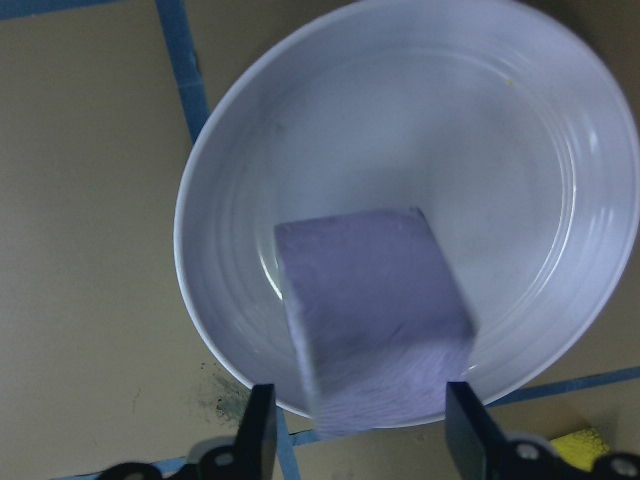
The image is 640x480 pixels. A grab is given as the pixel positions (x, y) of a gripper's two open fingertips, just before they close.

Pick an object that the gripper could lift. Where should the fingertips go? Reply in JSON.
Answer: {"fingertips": [[279, 353], [478, 289]]}

